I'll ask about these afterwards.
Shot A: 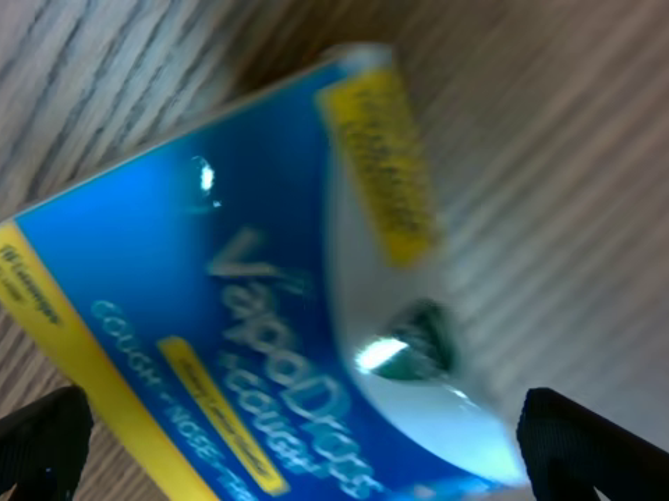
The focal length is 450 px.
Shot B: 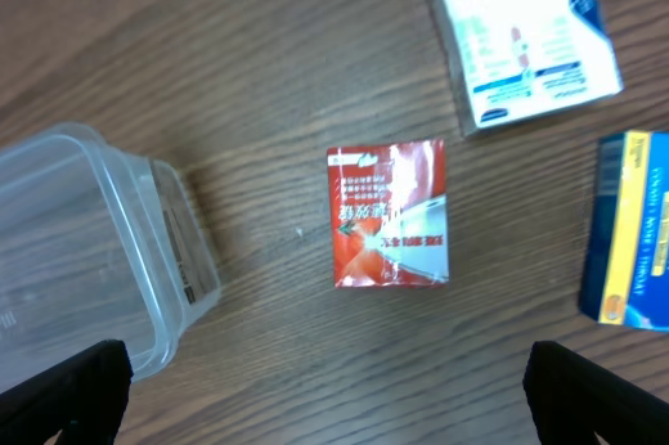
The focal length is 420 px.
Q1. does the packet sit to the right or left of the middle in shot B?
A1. right

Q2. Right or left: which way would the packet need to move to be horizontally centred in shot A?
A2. right

